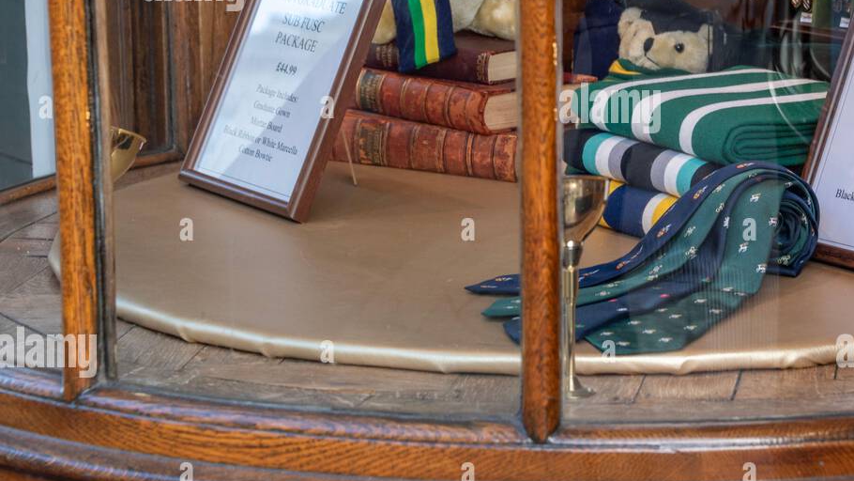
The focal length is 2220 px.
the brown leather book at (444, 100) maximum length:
0.2 m.
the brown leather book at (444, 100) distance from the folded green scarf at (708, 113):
0.3 m.
